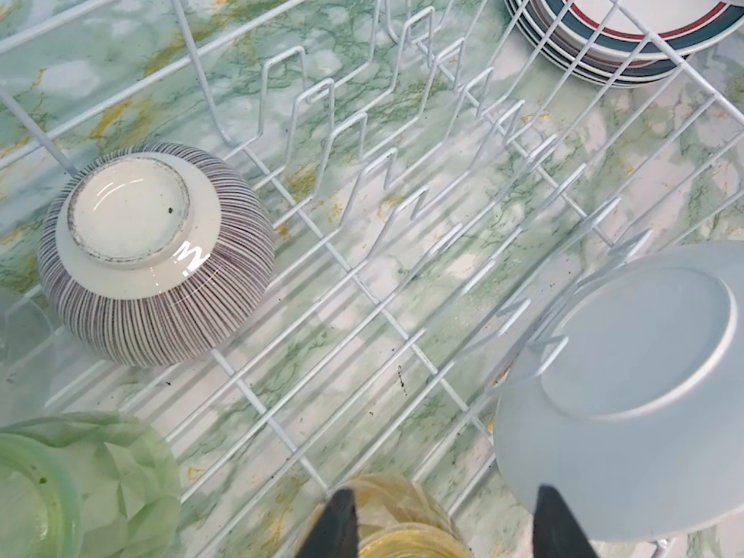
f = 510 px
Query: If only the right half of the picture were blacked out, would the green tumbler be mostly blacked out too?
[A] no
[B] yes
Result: A
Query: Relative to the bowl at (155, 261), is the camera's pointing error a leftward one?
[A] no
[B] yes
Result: A
